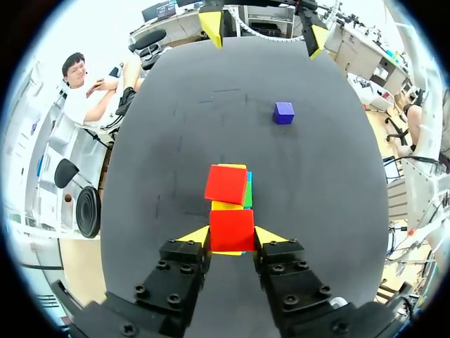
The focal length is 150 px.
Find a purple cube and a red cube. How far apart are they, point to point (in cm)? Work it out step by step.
Purple cube: at (283, 114), depth ≈ 23.9 cm
Red cube: at (232, 227), depth ≈ 10.1 cm
Offset in the image plane ≈ 17.0 cm
Depth offset = 23.9 − 10.1 = 13.8 cm
Total distance = √(offset in the image plane² + depth offset²) = √(17.0² + 13.8²) = 21.9 cm
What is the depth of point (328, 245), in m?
0.192
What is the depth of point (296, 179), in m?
0.233
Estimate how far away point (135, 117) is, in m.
0.320
